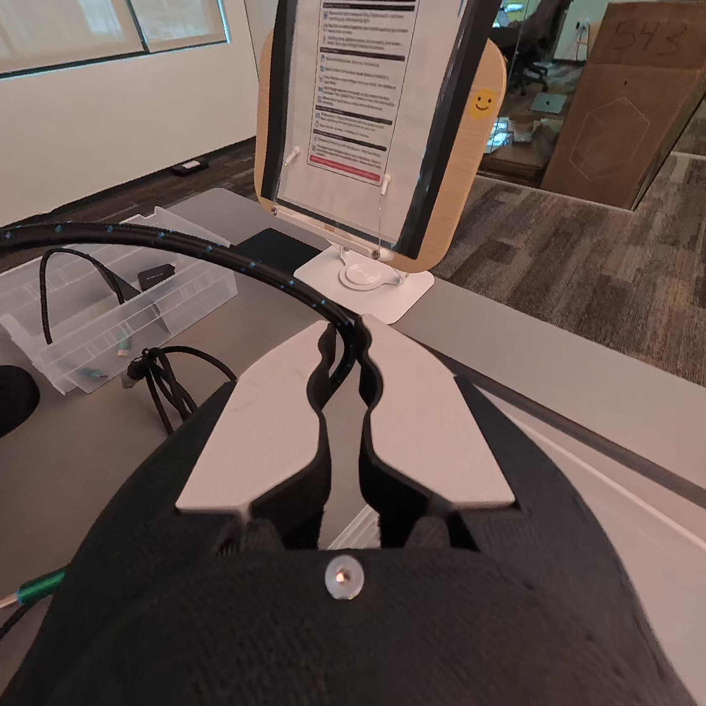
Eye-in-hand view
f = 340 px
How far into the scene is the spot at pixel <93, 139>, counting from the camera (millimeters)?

2284 mm

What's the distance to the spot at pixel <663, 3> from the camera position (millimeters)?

1577 mm

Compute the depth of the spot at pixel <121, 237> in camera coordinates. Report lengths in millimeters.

100 mm

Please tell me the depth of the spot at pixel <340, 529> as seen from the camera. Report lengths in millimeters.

350 mm

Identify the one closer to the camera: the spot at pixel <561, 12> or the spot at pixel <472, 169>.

the spot at pixel <472, 169>

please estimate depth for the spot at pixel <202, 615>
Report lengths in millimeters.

47 mm

